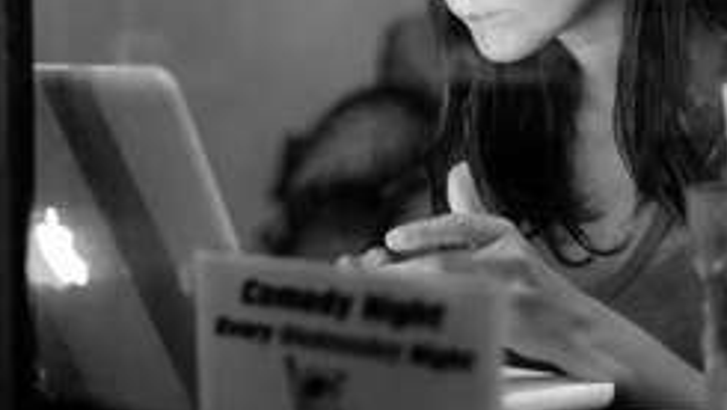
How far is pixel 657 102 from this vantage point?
1772 millimetres

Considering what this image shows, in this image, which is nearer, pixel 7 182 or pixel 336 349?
pixel 336 349

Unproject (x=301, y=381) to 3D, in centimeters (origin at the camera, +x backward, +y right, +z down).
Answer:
(-98, -4, 10)

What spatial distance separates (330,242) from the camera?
3009 mm

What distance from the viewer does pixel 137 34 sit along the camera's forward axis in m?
3.53

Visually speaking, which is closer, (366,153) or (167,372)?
(167,372)

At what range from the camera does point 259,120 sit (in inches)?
130

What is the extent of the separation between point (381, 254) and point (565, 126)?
0.67 meters

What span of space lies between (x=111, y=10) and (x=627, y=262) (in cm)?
205

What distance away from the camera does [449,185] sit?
199 cm

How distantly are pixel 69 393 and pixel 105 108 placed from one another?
0.21 metres

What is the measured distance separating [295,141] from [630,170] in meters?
1.44

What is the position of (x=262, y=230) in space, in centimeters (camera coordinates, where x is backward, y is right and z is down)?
(-325, -19, 5)

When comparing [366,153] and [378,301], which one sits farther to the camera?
[366,153]

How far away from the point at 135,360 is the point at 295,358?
0.90 feet

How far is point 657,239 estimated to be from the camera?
1817 mm

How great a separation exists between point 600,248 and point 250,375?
0.92 metres

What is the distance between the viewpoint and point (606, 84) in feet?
6.12

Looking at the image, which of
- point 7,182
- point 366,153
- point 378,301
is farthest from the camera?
point 366,153

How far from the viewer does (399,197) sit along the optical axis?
2.94m

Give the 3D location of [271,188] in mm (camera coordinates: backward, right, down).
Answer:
(-3228, -172, -30)

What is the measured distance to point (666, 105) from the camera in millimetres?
1770

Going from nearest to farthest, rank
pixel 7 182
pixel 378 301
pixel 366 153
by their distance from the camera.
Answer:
pixel 378 301 → pixel 7 182 → pixel 366 153
